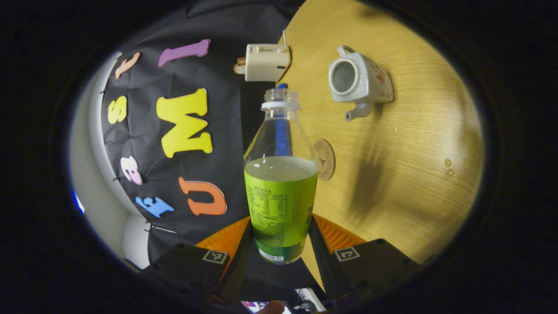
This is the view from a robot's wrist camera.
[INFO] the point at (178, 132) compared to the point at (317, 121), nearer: The point at (317, 121)
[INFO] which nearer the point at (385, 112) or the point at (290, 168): The point at (290, 168)
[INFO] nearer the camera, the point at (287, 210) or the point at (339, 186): The point at (287, 210)
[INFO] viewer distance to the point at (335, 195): 26.2 cm
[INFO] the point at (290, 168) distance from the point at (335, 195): 21.8 cm
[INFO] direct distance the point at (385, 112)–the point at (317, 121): 18.1 cm
